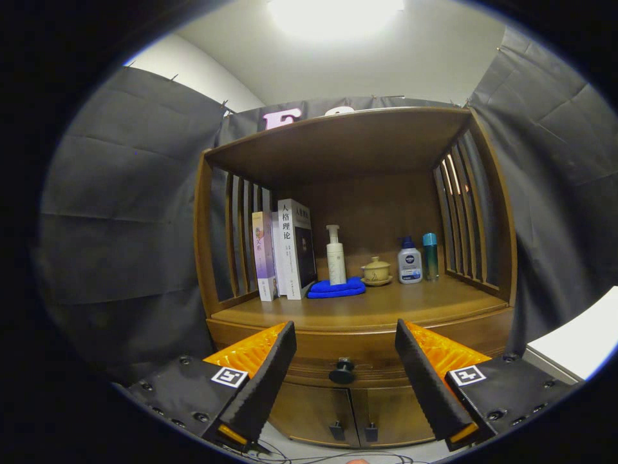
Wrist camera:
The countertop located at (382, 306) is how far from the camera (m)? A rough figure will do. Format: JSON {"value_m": 0.35}
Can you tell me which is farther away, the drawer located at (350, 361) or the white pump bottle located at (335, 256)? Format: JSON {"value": "white pump bottle"}
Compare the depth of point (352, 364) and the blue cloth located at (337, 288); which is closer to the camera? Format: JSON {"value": "point (352, 364)"}
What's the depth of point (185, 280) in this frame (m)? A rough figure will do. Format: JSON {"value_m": 0.88}
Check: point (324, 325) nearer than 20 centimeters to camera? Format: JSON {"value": false}
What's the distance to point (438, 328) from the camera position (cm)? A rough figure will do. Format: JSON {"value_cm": 22}
